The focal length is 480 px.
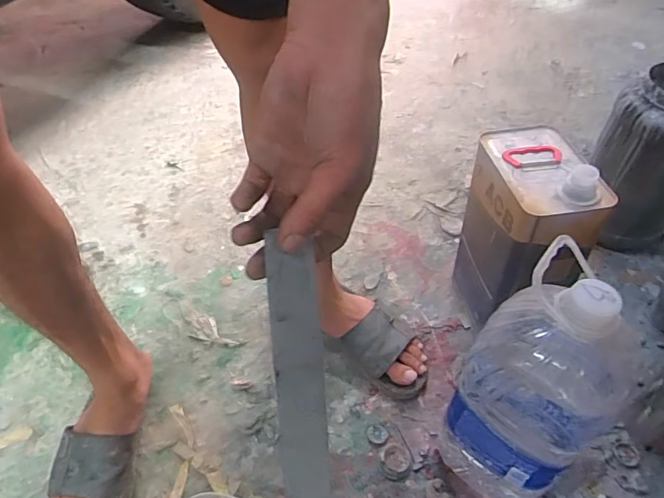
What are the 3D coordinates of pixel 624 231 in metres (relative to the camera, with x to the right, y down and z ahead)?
(0.512, -0.031, 0.863)

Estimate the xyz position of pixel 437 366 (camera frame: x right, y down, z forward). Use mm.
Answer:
(163, 183, 751)

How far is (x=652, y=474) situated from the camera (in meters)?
0.658

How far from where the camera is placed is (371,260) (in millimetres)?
888

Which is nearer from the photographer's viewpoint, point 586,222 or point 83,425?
point 586,222

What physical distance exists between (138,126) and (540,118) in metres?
0.986

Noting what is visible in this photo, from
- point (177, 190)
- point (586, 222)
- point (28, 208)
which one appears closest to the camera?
point (28, 208)

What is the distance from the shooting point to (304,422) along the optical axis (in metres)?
0.326

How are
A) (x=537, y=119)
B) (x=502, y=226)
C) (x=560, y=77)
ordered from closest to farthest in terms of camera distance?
(x=502, y=226), (x=537, y=119), (x=560, y=77)

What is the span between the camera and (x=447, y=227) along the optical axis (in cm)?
95.0

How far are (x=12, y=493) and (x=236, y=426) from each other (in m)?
0.305

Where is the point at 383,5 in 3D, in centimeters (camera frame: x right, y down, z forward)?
(2.9, -13.6, 27.5)

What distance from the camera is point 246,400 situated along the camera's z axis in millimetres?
710

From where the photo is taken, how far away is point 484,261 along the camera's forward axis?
70.3 centimetres

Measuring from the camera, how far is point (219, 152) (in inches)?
44.07

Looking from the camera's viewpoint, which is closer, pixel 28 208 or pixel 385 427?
pixel 28 208

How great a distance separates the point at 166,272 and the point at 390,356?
43.7cm

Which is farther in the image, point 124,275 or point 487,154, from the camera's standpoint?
point 124,275

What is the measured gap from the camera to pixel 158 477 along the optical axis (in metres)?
0.644

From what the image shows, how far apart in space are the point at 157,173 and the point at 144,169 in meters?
0.042

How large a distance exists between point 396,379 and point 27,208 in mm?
518

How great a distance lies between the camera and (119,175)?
104.9cm

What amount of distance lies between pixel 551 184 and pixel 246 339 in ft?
1.653
